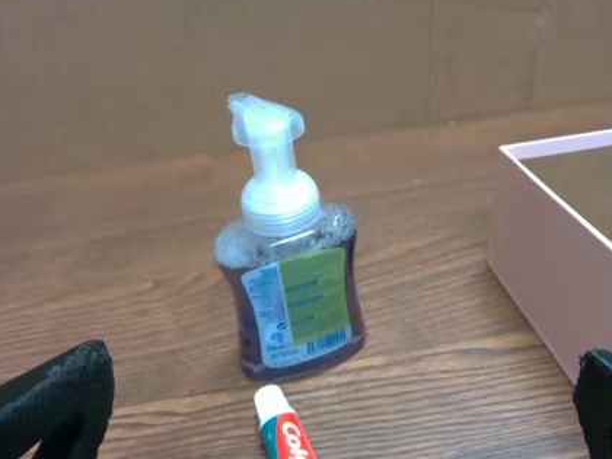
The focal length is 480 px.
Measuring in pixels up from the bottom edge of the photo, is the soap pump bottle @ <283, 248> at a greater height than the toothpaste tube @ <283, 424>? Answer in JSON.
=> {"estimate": "yes"}
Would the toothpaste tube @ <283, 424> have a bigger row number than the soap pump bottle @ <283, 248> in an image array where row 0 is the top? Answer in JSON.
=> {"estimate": "yes"}
